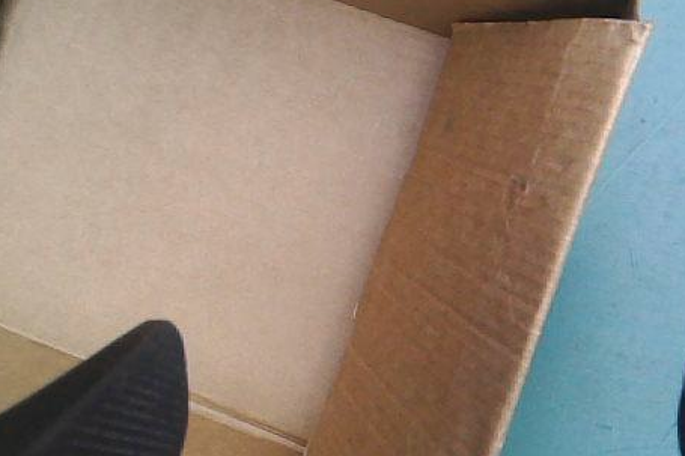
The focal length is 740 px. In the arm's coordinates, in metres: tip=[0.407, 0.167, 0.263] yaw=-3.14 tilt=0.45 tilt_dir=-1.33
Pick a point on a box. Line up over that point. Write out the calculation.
Box: pixel (294, 122)
Going straight down, the gripper lands at: (464, 317)
Error right in the image ≈ -0.076 m
Error up in the image ≈ 0.068 m
Image right, in the arm's axes = (cos(yaw), sin(yaw)) = (cos(-3.14), sin(-3.14)) = (-1.000, -0.002)
Image up, in the arm's axes = (-sin(yaw), cos(yaw)) = (0.002, -1.000)
Move = error right × image right + error up × image up = -0.076 × (-1.000, -0.002) + 0.068 × (0.002, -1.000) = (0.076, -0.068) m
Goal = tip + move = (0.407, 0.167) + (0.076, -0.068) = (0.483, 0.099) m
Length of the move = √(0.076² + (-0.068)²) = 0.102 m
Lined up before moving (within 0.02 m)? 0.102 ≥ 0.02, so no
